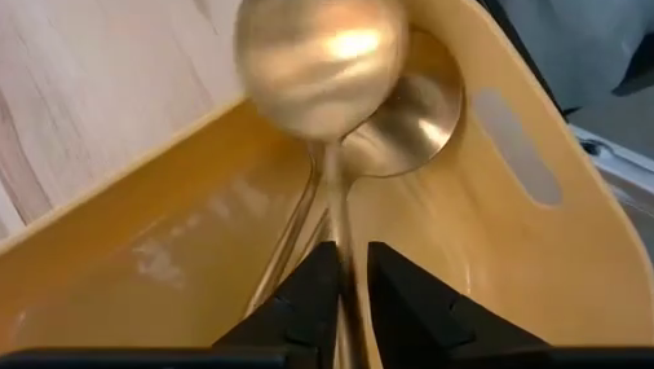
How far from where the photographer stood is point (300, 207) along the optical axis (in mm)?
181

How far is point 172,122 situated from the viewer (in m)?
0.178

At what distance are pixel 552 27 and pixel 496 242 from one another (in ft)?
1.277

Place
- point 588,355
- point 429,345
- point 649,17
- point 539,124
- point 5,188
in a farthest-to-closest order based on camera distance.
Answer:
point 649,17
point 5,188
point 539,124
point 429,345
point 588,355

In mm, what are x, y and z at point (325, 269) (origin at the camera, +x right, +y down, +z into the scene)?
(0, 17, 86)

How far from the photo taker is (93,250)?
0.534ft

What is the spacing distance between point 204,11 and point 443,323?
0.176 metres

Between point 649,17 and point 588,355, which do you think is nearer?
point 588,355

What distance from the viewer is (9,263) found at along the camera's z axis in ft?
0.493

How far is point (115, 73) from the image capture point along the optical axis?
0.577 ft

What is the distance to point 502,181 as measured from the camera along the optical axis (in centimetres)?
15.6

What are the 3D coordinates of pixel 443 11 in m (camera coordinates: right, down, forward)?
(0.036, -0.053, 0.129)

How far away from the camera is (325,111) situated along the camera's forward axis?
0.380 feet

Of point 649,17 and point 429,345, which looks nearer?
point 429,345

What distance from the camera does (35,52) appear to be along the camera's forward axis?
0.170 m

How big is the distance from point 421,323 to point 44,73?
0.180 m

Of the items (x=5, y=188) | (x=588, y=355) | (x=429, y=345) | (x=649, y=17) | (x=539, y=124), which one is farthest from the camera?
(x=649, y=17)

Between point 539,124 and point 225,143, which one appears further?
point 225,143

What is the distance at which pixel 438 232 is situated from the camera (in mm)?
186

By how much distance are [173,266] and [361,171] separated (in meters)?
0.086

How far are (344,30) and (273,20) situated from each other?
0.020 m

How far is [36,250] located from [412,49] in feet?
0.508

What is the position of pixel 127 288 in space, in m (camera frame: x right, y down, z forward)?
(-0.080, 0.041, 0.164)
